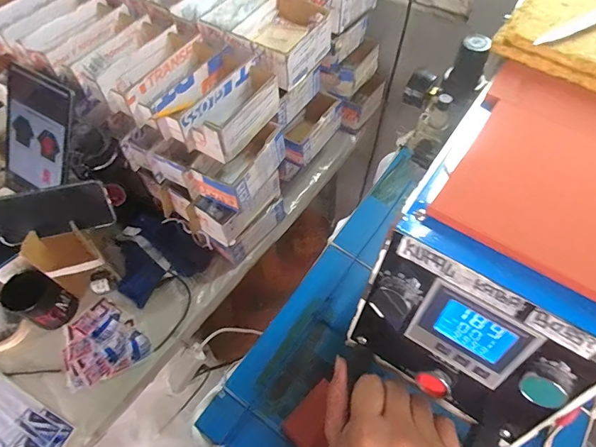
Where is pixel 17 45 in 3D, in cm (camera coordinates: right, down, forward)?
(-53.9, -34.4, 80.9)

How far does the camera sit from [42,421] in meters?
0.711

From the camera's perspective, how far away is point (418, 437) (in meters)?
0.299

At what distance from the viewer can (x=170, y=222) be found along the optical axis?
82.8 cm

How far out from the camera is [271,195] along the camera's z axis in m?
0.807

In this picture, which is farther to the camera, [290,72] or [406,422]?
[290,72]

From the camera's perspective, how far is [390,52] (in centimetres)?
99.8

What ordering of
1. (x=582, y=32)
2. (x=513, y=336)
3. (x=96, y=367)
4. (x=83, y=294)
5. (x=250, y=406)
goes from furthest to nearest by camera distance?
1. (x=83, y=294)
2. (x=96, y=367)
3. (x=250, y=406)
4. (x=582, y=32)
5. (x=513, y=336)

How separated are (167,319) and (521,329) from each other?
699 millimetres

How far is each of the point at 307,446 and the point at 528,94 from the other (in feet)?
1.464

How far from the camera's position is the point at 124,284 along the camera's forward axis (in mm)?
819

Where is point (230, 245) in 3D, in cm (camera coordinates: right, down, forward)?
(-12.8, 4.3, 78.7)

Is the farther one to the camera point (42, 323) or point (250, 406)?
point (42, 323)

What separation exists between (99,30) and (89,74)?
12.7 centimetres

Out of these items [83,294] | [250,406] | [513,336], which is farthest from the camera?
[83,294]

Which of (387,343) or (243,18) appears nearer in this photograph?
(387,343)

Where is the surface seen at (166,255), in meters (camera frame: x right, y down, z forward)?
(-0.265, 0.064, 0.831)

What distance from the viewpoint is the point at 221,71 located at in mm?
726

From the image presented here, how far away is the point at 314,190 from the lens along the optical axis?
98.2 cm

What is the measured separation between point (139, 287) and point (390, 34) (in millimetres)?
817

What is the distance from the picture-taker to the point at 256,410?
1.695ft

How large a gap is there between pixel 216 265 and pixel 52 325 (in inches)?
12.63

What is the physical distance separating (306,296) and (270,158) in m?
0.268
